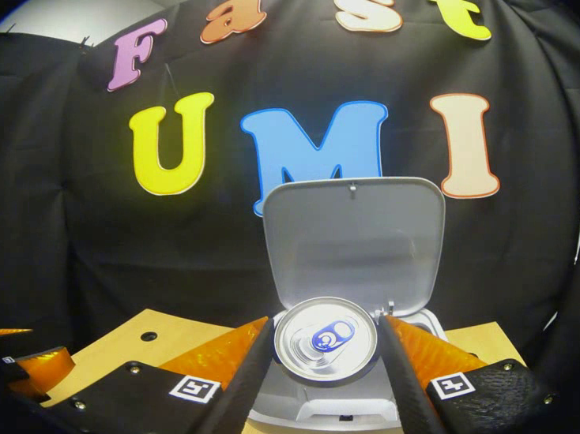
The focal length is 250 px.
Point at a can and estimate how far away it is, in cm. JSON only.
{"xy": [327, 335], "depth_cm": 12.0}
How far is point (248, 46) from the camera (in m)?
0.48
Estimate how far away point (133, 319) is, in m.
0.54
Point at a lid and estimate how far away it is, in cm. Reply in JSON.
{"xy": [355, 229], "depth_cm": 26.0}
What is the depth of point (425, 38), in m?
0.46
